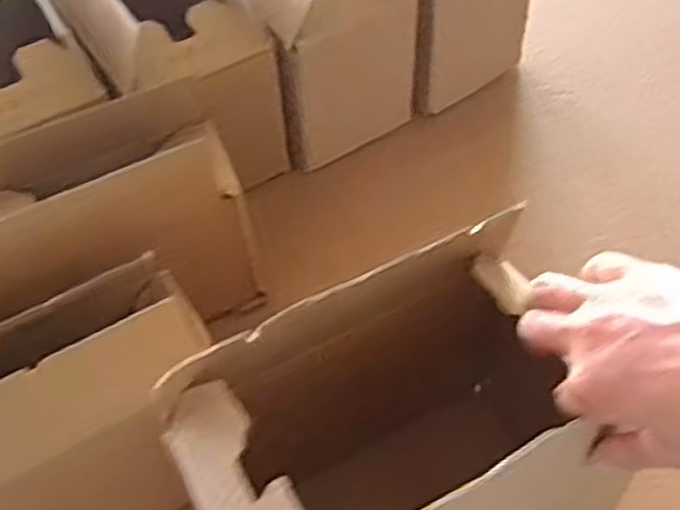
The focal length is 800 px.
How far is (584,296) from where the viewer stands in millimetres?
364

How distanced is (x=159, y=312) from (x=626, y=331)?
272 millimetres

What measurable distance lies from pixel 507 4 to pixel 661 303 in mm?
514

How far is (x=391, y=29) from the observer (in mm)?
730

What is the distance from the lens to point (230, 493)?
0.384 m

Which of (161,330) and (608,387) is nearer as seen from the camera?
(608,387)

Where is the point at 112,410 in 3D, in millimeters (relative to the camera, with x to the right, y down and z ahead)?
(-144, 98, 502)

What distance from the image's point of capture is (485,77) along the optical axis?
82.1 cm

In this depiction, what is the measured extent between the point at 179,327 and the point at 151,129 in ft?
0.614

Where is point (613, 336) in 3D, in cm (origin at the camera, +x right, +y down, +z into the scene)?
(11.2, 3.3, 33.9)

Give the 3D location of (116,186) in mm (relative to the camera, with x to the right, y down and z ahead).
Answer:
(-170, -52, 595)

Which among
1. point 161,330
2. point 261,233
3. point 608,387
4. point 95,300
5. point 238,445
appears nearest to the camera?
point 608,387

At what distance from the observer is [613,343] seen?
338mm

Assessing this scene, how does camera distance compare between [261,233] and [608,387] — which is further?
[261,233]

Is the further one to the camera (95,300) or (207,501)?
(95,300)

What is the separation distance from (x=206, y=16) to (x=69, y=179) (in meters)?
0.181

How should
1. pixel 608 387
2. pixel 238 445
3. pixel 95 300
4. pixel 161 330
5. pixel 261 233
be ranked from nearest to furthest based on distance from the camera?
pixel 608 387, pixel 238 445, pixel 161 330, pixel 95 300, pixel 261 233

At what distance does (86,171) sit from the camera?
609 mm

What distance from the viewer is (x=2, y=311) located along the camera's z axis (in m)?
0.558

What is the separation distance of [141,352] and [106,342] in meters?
0.022

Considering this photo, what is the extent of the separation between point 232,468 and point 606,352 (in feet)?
0.578

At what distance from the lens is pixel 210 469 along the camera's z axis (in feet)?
1.311

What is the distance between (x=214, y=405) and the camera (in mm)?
389
